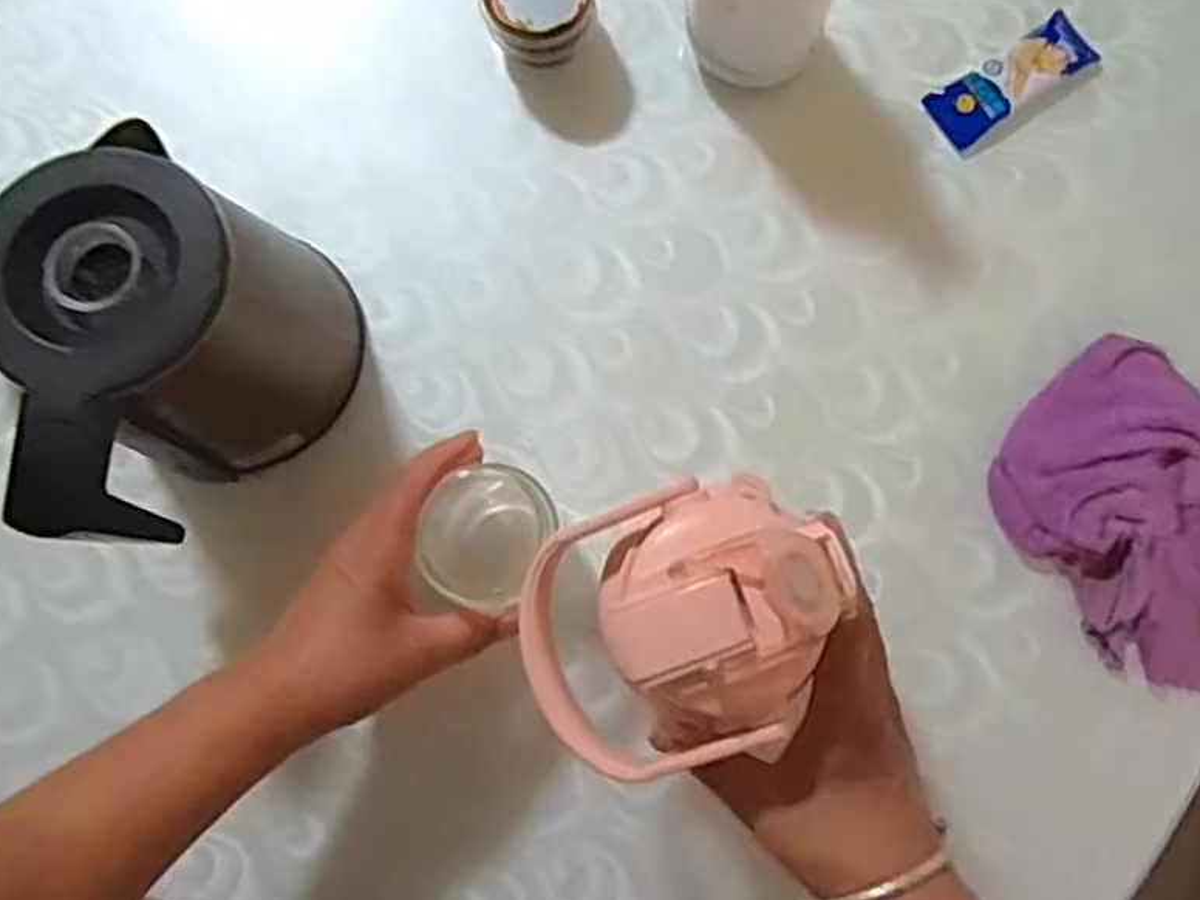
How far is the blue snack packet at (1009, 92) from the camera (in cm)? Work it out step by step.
Endpoints: (936, 130), (1082, 36)
Real size: about 11.4 cm
Size in the image = sqrt((1082 - 936)^2 + (130 - 36)^2) = 174 px
Focal length: about 980 px
Distance from the camera = focal length * real size / size in the image = 980 * 11.4 / 174 = 64.2 cm
